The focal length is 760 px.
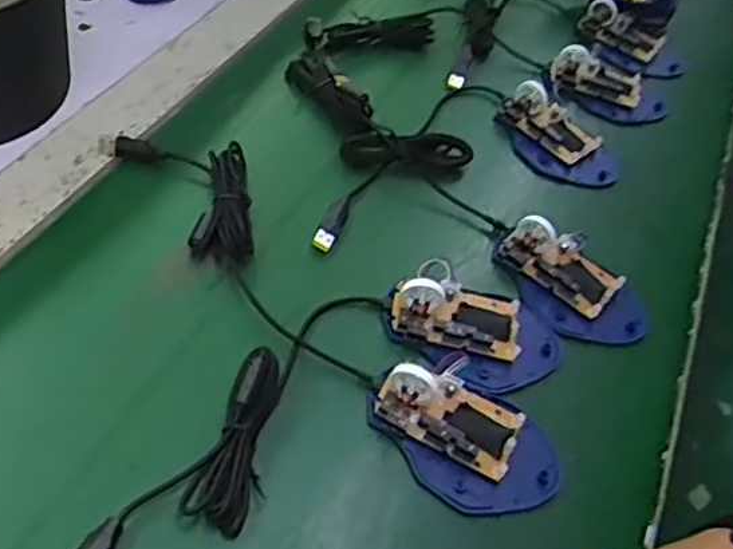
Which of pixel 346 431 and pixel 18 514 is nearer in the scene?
pixel 18 514

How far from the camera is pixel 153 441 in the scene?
1.297 feet

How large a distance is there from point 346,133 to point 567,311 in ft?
0.694

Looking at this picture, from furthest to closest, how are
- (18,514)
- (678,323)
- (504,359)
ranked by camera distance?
1. (678,323)
2. (504,359)
3. (18,514)

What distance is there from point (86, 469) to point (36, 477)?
0.078 feet

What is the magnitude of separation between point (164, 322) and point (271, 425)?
96 millimetres

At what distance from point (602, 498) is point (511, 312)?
0.122 m

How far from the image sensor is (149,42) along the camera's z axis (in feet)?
2.054

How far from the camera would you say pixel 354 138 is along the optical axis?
1.866ft

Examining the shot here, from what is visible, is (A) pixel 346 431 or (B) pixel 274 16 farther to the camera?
(B) pixel 274 16

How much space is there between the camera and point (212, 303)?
0.460 meters

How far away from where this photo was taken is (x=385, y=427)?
42.1 cm

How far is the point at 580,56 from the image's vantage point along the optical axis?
687 millimetres

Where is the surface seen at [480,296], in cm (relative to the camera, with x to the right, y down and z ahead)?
(7.4, 1.4, 49.3)

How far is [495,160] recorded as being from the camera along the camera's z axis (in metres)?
0.599

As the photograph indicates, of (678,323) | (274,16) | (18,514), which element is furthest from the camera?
(274,16)

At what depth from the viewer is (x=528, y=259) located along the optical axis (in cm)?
51.4

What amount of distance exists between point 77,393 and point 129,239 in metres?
0.120

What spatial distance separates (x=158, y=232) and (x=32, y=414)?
0.484ft

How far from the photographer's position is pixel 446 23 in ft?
2.251

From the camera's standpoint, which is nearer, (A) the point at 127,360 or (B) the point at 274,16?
(A) the point at 127,360

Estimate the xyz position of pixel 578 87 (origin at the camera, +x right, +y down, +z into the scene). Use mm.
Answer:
(188, -166, 676)

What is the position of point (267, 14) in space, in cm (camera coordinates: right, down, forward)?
(-9.2, -24.3, 69.7)
